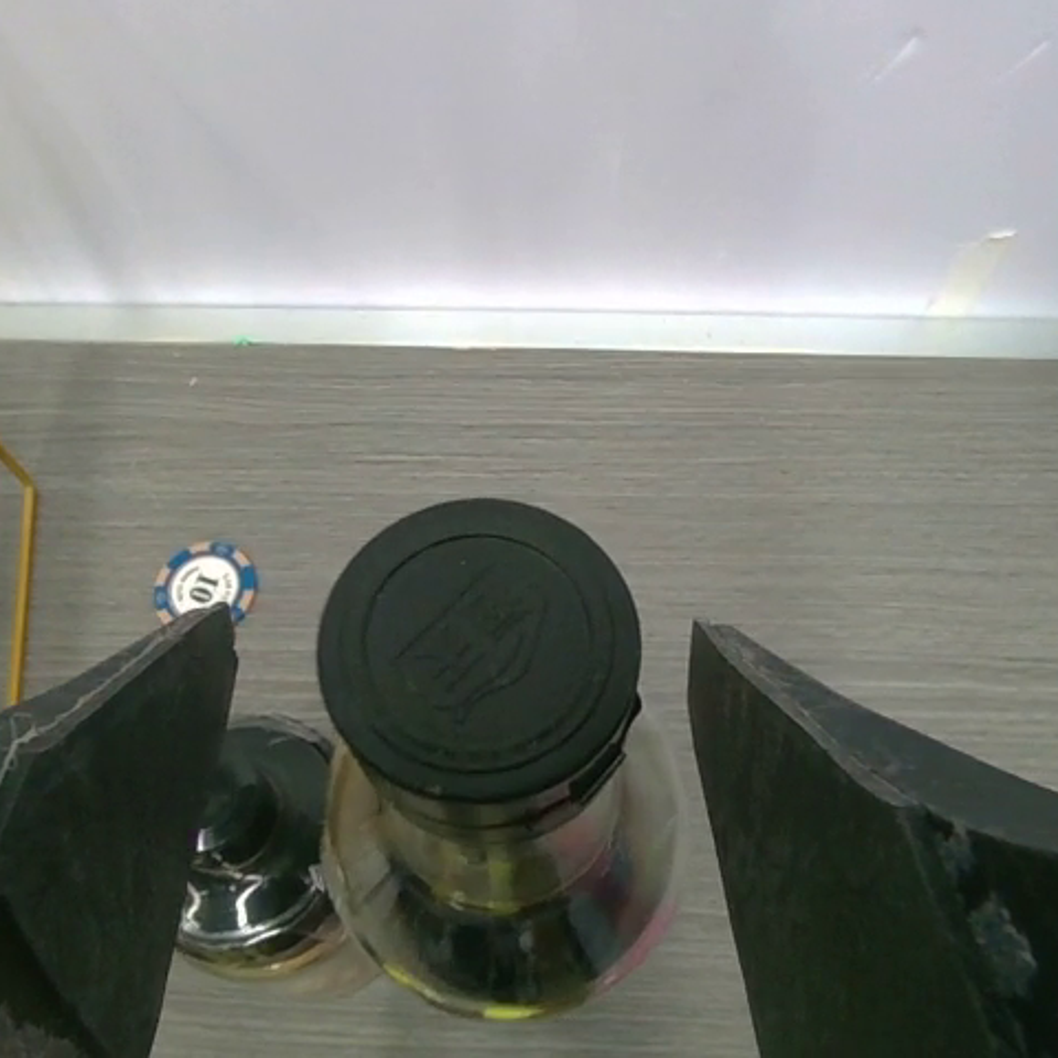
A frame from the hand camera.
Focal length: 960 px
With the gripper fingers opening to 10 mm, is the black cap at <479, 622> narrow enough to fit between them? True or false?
false
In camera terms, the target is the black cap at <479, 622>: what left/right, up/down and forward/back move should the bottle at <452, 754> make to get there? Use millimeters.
2 mm to the right, 11 mm up and 5 mm forward
